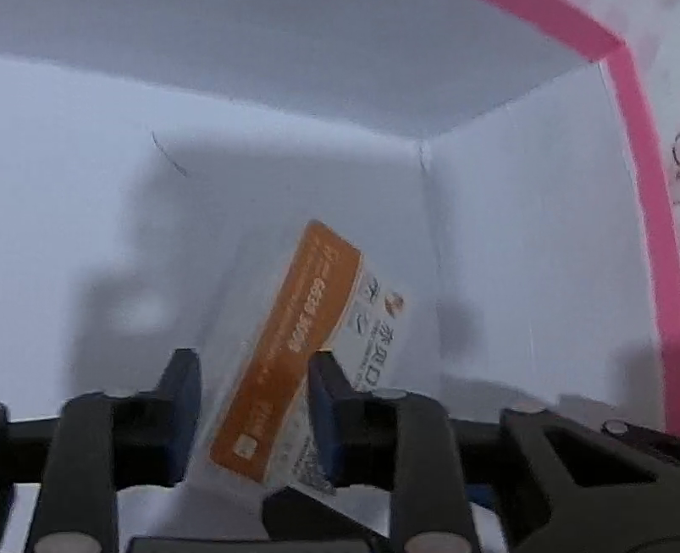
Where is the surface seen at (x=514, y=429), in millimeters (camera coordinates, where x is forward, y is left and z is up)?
(95, -28, -24)

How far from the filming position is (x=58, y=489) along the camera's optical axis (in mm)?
71

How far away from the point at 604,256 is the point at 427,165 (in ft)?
0.32

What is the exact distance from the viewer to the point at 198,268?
0.667 ft

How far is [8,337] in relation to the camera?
16.3 centimetres

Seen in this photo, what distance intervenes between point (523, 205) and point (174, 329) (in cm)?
13.7

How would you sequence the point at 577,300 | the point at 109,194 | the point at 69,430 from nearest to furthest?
1. the point at 69,430
2. the point at 109,194
3. the point at 577,300

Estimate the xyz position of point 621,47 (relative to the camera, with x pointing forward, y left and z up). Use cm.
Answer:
(19.7, -10.2, 7.7)

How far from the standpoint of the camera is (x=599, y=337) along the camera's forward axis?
8.07 inches

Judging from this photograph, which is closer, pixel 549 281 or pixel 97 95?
pixel 97 95

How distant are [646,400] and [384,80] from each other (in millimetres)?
142

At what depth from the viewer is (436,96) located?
0.764ft

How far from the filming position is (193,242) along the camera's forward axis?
204mm

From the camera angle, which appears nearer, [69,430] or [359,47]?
[69,430]

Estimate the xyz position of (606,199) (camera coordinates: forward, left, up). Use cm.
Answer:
(20.6, -9.4, 2.5)

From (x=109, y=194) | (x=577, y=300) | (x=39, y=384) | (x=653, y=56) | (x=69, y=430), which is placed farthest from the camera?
(x=653, y=56)

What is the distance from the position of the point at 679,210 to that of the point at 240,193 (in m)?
0.26

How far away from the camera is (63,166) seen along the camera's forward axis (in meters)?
0.18

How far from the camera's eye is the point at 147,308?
19.1cm

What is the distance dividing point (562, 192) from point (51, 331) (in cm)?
17.9

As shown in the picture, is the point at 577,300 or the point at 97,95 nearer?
the point at 97,95

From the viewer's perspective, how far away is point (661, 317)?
187mm

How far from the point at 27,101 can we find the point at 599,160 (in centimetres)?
19.4
